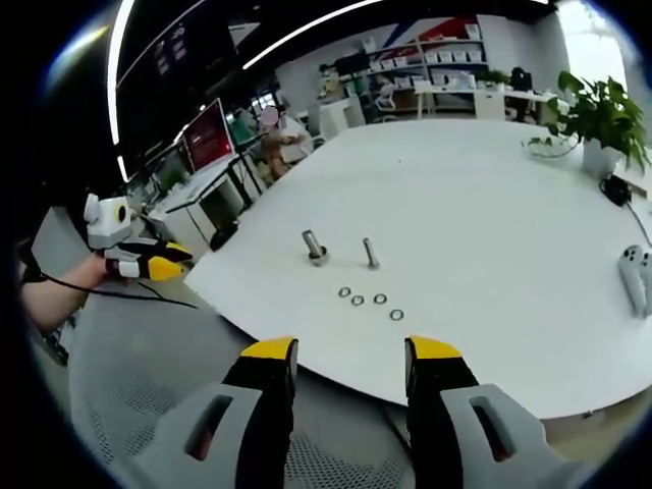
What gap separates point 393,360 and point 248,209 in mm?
682

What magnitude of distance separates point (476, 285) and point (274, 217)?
52.2 centimetres

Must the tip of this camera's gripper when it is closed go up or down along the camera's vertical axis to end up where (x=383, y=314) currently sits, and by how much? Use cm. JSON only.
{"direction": "down", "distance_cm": 4.0}

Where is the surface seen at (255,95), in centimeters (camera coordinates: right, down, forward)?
(-201.5, -345.1, 380.1)

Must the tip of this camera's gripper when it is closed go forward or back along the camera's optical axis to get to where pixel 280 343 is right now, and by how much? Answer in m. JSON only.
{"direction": "back", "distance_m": 0.035}

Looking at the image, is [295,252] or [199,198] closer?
[295,252]

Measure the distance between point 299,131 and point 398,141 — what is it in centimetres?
171.5

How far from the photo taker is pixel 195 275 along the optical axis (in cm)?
52.0

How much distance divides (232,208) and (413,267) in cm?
234.9

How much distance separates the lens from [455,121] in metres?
0.823

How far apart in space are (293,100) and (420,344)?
545.7cm

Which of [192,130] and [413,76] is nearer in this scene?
[192,130]

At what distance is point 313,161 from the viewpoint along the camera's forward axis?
0.869m

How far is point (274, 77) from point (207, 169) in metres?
4.794

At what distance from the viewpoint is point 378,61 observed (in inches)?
143.57

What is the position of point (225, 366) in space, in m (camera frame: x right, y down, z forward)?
(-0.202, 0.210, 0.289)

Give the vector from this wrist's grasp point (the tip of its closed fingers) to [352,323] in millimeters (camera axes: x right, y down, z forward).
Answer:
(3, 54, 158)

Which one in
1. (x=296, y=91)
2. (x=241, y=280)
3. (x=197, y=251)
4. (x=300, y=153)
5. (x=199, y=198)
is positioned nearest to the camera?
(x=241, y=280)

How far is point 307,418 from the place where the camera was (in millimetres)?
200

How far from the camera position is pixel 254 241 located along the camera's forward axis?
53.1 cm

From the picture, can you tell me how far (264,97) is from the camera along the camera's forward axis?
12.893 ft

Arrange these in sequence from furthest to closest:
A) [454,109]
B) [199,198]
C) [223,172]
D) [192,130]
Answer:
[454,109] → [192,130] → [223,172] → [199,198]

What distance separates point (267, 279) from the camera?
0.406m

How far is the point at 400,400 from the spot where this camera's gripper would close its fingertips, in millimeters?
143

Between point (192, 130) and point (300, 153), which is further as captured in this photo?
point (300, 153)

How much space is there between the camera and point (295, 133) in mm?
2077

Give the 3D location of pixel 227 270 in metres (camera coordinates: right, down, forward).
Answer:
(-0.283, 0.064, 0.477)
